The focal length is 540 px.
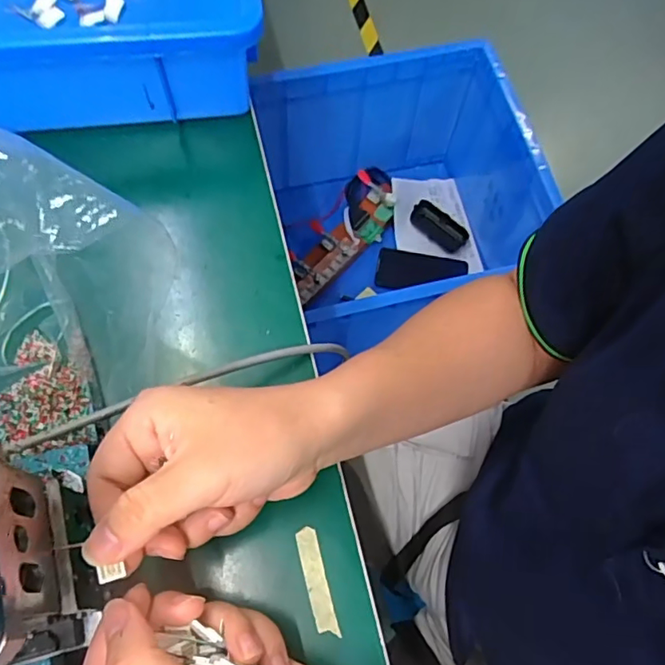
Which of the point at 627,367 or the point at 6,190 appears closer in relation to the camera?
the point at 627,367

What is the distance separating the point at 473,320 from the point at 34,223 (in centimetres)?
29.4

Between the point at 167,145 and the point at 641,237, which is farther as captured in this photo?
the point at 167,145

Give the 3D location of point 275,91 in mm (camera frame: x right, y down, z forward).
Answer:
(-86, -346, 888)

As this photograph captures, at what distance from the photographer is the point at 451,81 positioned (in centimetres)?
98.7

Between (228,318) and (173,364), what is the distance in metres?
0.048

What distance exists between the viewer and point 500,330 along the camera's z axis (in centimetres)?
37.0

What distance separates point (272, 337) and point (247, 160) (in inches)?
6.04

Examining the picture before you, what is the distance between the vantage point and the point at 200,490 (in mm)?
229

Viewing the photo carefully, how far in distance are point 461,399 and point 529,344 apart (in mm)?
62

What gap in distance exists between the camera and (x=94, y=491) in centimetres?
24.6

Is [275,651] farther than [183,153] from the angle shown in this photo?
No

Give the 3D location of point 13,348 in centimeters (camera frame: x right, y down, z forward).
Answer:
(-20.6, 1.4, 35.6)

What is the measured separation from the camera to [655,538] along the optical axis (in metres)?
0.229

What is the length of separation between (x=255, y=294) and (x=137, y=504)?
0.630 ft

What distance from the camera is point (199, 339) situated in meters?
0.367

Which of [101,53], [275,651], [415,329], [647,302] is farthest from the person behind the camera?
[101,53]

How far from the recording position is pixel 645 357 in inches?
10.37

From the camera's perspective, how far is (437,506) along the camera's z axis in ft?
1.670

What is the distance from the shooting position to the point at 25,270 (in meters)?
0.370

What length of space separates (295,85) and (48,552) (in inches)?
31.33

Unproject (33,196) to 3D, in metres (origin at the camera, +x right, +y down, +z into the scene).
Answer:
(-0.193, -0.083, 0.373)

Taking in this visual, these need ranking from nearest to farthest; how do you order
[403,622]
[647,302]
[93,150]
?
[647,302]
[93,150]
[403,622]
